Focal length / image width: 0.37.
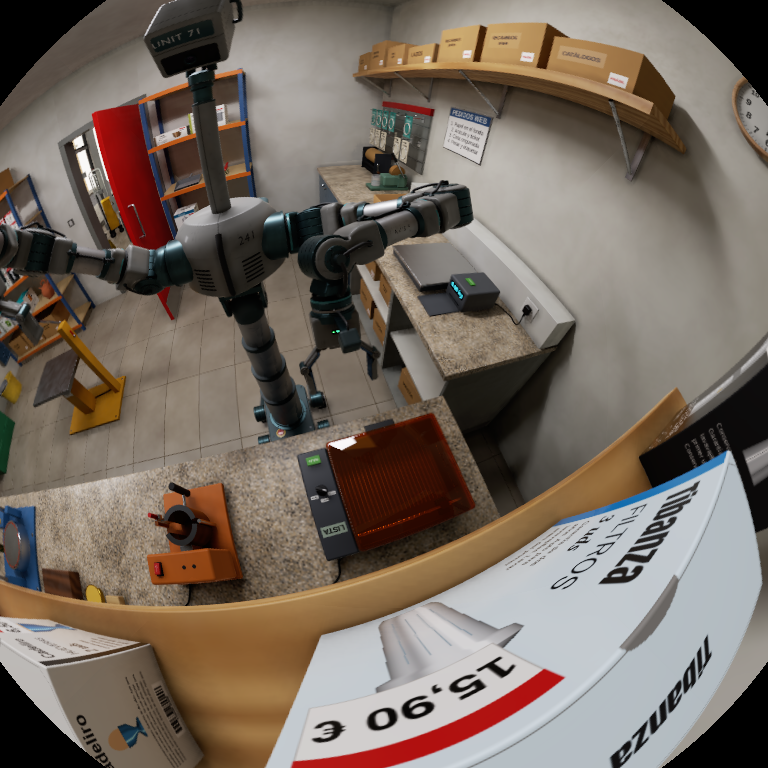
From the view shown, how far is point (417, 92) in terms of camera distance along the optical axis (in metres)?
1.356

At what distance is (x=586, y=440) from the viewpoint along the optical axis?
109.6cm

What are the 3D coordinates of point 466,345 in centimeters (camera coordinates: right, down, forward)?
(32.6, -15.2, 109.1)

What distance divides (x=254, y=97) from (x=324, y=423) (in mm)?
2899

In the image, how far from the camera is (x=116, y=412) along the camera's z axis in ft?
5.257

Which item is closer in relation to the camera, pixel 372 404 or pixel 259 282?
pixel 259 282

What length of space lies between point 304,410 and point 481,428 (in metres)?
1.209

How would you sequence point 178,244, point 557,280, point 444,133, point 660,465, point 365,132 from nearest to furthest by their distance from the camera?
point 660,465
point 178,244
point 557,280
point 444,133
point 365,132

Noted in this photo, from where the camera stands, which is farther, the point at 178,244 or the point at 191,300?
the point at 191,300

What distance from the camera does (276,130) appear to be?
1.810 m

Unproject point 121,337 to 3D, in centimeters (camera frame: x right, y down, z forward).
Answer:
(-269.6, -47.8, 202.7)

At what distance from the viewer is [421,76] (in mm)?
1170

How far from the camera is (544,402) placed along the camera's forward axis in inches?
52.83

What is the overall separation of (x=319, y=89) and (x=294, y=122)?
0.416 m

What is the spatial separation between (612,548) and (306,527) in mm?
762

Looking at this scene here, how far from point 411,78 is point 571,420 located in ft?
8.843

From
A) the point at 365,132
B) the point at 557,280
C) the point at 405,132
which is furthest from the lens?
the point at 365,132

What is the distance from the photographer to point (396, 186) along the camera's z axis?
1976 mm

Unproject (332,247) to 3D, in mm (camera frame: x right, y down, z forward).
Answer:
(-68, -179, 342)

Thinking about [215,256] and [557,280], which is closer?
[215,256]

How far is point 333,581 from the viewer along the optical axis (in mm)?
614

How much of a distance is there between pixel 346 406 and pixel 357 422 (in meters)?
1.046

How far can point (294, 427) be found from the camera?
1358 millimetres
